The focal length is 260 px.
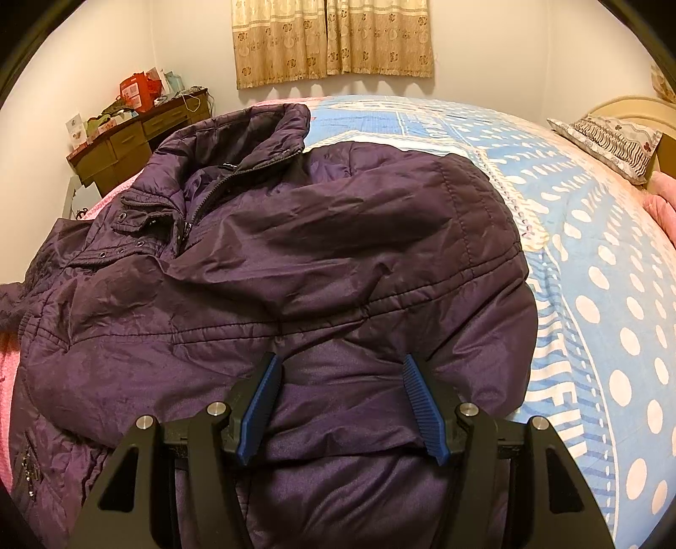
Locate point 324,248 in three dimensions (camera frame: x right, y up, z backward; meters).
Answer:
(-0.008, 0.022, -0.126)

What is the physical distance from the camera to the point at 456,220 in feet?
0.41

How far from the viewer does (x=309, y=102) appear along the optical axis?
77.7cm

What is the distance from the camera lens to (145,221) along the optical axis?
0.20 metres

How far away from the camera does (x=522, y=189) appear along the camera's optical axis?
26.7cm

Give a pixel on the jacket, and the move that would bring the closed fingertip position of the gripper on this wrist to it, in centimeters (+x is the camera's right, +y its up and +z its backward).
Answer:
(295, 262), offset (-2.3, 5.1, 0.3)

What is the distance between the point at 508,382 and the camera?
0.10m

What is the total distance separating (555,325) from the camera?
0.457ft

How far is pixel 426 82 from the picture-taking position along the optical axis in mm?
1314

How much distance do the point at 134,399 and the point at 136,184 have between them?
24.9 cm

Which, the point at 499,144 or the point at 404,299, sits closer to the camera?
the point at 404,299

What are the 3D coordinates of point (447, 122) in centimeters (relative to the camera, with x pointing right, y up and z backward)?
(26.8, 42.8, -52.2)

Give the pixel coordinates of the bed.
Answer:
[592, 253]

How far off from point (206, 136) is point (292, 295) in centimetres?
30.7

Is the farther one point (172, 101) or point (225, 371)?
point (172, 101)

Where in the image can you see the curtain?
[333,38]

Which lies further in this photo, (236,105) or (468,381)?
(236,105)

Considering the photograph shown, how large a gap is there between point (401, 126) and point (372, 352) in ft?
1.67

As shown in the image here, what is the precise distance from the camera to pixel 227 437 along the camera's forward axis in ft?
0.21

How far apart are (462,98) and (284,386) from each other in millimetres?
2067
